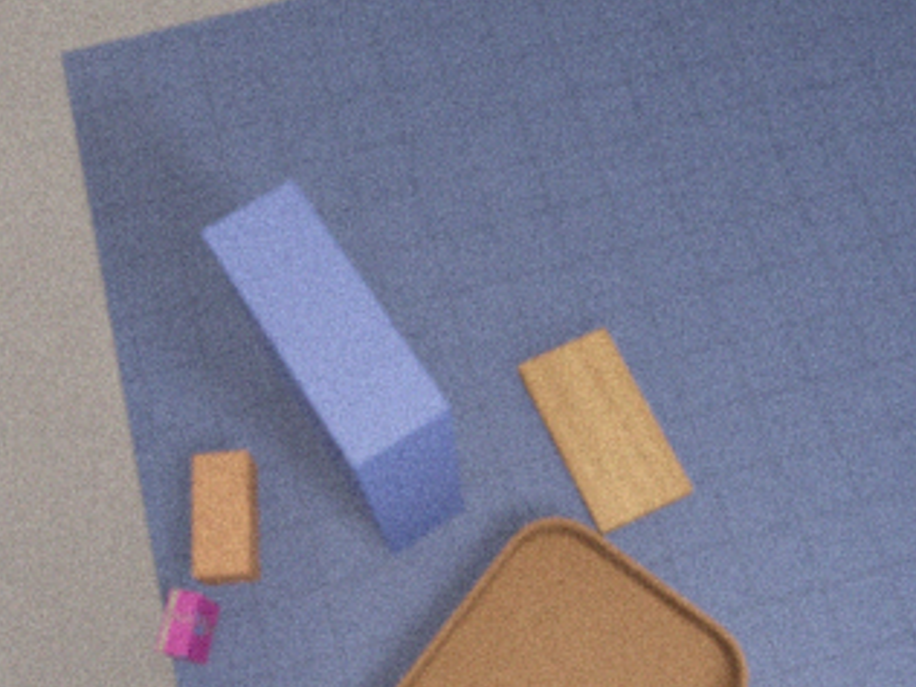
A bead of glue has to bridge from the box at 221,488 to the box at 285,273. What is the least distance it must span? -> 47mm
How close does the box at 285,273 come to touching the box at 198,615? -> 120mm
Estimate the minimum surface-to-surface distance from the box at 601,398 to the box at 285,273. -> 80mm
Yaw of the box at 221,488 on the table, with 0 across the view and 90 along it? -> 85°
